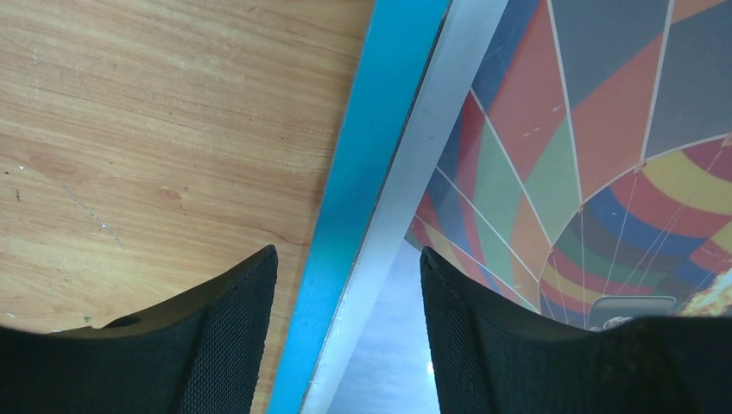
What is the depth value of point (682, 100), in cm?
13.3 cm.
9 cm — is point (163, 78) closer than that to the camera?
No.
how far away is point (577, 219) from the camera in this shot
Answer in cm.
16.3 cm.
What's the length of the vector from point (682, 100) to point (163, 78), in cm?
19.1 cm.
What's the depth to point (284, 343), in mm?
214 mm.
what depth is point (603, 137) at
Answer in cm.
14.2 cm.
